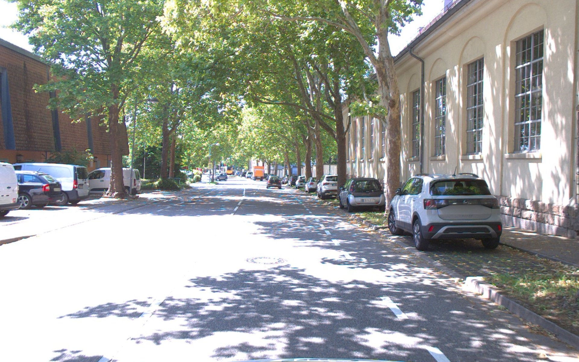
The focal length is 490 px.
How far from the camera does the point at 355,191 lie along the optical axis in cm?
2144

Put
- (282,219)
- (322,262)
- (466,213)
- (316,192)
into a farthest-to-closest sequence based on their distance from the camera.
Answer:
(316,192)
(282,219)
(466,213)
(322,262)

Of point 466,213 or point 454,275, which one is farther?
point 466,213

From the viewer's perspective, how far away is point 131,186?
3007cm

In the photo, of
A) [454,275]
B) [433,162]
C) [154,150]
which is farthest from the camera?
[154,150]

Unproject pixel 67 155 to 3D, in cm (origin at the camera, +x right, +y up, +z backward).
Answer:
(-1360, 128, -2915)

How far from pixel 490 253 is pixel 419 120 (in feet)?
47.0

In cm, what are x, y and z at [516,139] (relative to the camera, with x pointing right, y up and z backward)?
(679, 113, -1490)

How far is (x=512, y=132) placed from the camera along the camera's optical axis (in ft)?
48.9

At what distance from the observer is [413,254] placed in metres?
10.2

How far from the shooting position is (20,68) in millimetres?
26705

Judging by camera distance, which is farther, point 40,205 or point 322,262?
point 40,205

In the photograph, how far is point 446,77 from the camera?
65.8ft

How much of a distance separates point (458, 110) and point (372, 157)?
1540 centimetres

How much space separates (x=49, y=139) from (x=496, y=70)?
83.2 feet

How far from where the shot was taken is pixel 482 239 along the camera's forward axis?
10.8 meters

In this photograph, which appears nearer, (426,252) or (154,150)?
(426,252)

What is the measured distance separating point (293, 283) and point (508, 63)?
11.2 meters

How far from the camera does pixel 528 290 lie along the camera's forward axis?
6.32 m

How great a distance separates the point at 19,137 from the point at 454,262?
80.7ft

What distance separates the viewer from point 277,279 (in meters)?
7.48

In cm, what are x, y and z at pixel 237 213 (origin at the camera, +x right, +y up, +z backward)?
(-241, -141, -2066)

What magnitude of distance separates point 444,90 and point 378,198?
5.19m
